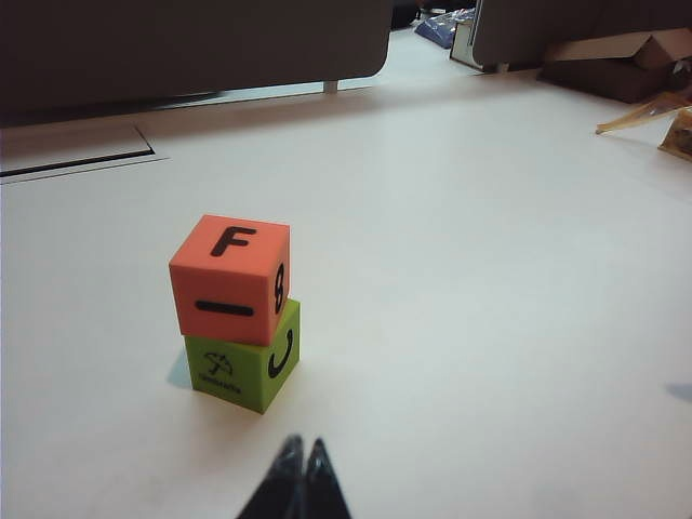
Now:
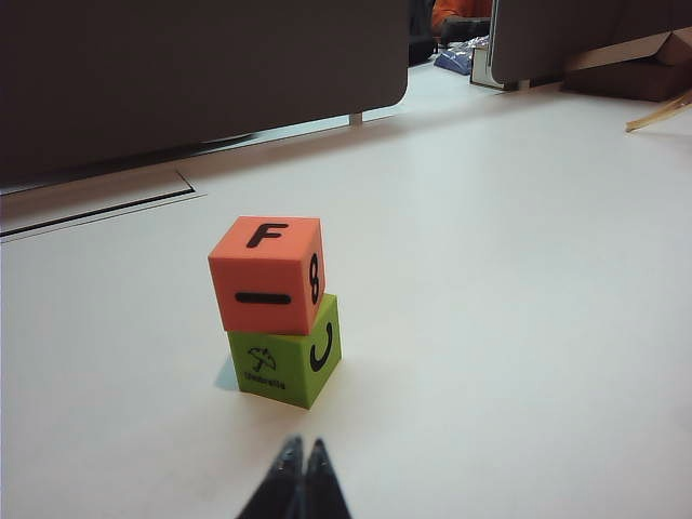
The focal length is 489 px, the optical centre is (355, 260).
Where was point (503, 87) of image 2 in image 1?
[481, 67]
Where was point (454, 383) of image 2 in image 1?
[409, 395]
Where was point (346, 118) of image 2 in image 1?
[320, 85]
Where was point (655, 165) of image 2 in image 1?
[619, 174]
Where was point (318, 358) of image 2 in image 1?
[276, 365]
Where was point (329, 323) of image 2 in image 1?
[290, 330]
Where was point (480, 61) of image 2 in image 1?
[462, 38]
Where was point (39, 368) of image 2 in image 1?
out of view
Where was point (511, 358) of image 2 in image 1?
[465, 372]
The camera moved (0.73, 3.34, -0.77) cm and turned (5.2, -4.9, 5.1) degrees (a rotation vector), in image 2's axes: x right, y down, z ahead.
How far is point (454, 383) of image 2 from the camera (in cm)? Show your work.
In image 1: (409, 395)
Lens distortion: small
Corrected for the turn = (409, 395) rotated by (-5.2, 4.9, -5.1) degrees = (469, 439)
Shift in y = 439 - 383 = 56 px
Pixels from centre = 439 - 260 = 179 px
Depth = (focal length · move down - pixels from centre · move ahead) / shift = (489 · 3.34 - 179 · (-0.77)) / 56 = (1633.26 - (-137.83)) / 56 = 1771.09 / 56 = 31.6 cm
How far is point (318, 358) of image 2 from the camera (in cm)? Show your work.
In image 1: (276, 365)
Lens distortion: small
Corrected for the turn = (276, 365) rotated by (-5.2, 4.9, -5.1) degrees = (329, 416)
Shift in y = 416 - 358 = 58 px
Pixels from centre = 416 - 260 = 156 px
Depth = (focal length · move down - pixels from centre · move ahead) / shift = (489 · 3.34 - 156 · (-0.77)) / 58 = (1633.26 - (-120.12)) / 58 = 1753.38 / 58 = 30.2 cm
